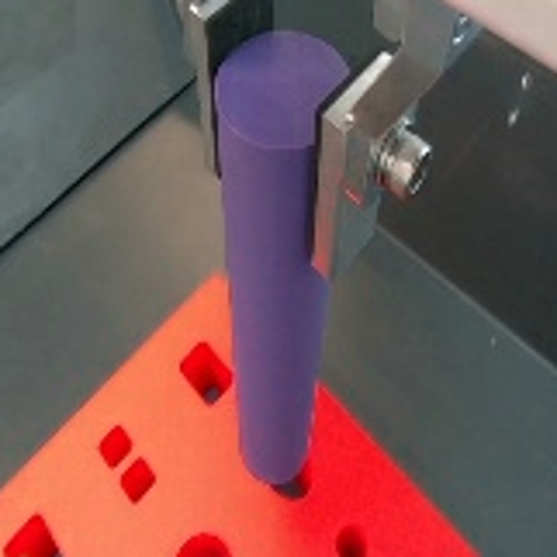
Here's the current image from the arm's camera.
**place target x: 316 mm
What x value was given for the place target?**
The place target's x value is 316 mm.

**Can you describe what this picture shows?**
A purple cylinder is held upright between two metal gripper jaws, with its lower end at a hole in a red board that has several other holes, on a grey surface.

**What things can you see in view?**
I can see a purple cylinder, metal gripper jaws with a bolt, a red board with holes, and grey surfaces around them.

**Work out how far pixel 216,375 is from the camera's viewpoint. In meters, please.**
Somewhere near 0.394 metres.

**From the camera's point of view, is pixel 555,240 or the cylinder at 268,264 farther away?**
Pixel 555,240, I'd say.

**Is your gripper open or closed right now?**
It is closed on a purple cylinder.

